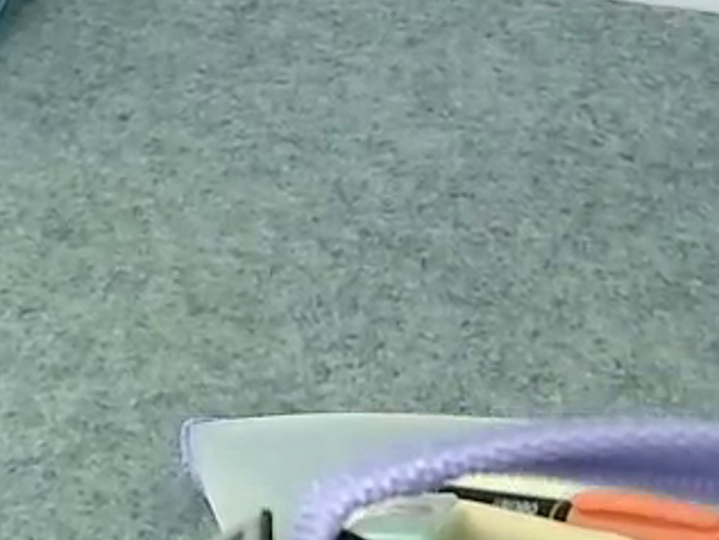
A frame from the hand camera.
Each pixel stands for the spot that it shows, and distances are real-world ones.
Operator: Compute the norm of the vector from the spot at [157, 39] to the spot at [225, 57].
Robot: Roughly 3.2cm
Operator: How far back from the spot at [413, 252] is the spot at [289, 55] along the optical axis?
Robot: Roughly 7.2cm
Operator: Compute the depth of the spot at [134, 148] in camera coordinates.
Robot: Roughly 40.8cm
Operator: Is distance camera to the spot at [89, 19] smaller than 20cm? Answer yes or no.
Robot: No
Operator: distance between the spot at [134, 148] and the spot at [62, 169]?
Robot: Roughly 2.9cm
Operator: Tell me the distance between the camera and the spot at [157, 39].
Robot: Roughly 45.3cm
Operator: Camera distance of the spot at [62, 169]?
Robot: Roughly 39.8cm
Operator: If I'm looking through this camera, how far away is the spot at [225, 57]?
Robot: Roughly 44.7cm
